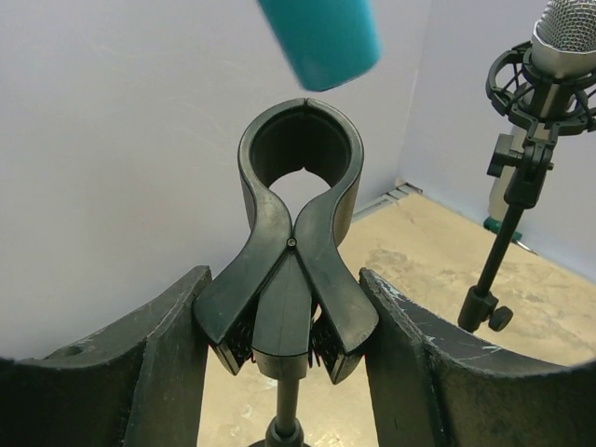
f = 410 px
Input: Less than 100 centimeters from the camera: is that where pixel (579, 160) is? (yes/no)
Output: Yes
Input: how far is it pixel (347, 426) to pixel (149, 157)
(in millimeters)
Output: Approx. 362 millimeters
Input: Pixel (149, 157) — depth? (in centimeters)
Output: Approx. 46.7 centimeters
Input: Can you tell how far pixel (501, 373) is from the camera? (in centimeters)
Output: Approx. 5.2 centimeters
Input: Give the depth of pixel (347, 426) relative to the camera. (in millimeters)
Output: Approx. 398 millimeters
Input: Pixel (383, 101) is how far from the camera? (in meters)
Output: Approx. 0.689 meters
